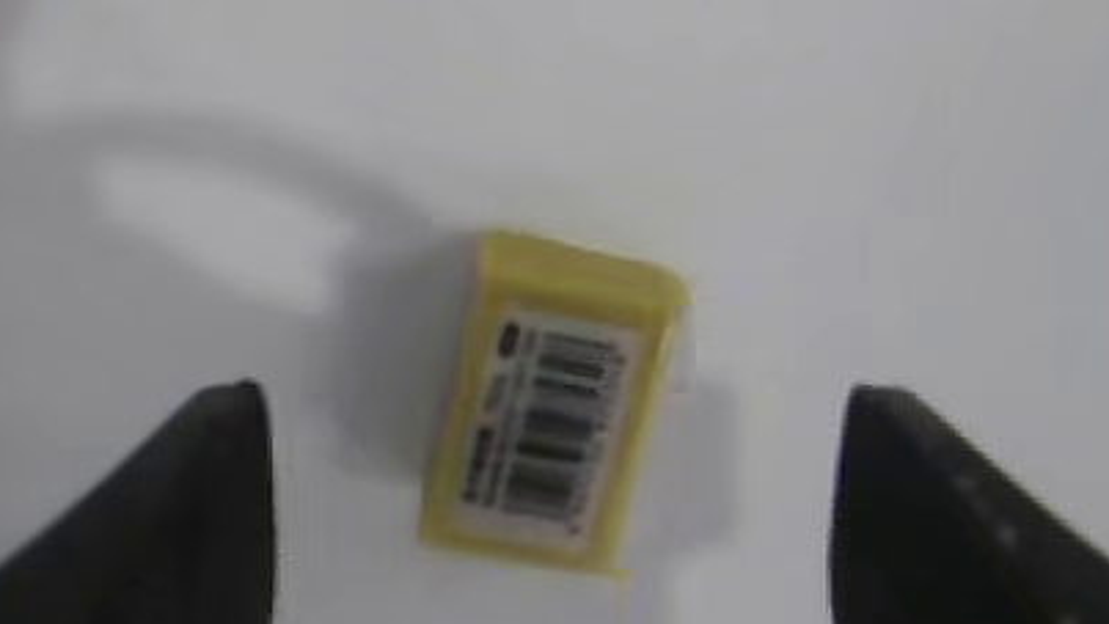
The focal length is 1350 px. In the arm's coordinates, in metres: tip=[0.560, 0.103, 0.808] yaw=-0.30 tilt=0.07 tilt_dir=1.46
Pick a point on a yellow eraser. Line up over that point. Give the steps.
Yellow eraser: pixel (548, 399)
Going straight down, the gripper lands at: (550, 402)
Offset right in the picture ≈ 0.000 m
Offset up in the picture ≈ 0.000 m
Picture right, in the arm's axes = (cos(yaw), sin(yaw)) = (cos(-0.30), sin(-0.30)) = (0.955, -0.296)
Picture up, in the arm's axes = (-sin(yaw), cos(yaw)) = (0.296, 0.955)
Move = offset right · picture right + offset up · picture up = 0.000 · (0.955, -0.296) + 0.000 · (0.296, 0.955) = (0.000, 0.000) m
Goal = tip + move = (0.560, 0.103) + (0.000, 0.000) = (0.560, 0.103) m
Length of the move = √(0.000² + 0.000²) = 0.000 m
Lined up already (within 0.02 m)? 0.000 < 0.02, so yes
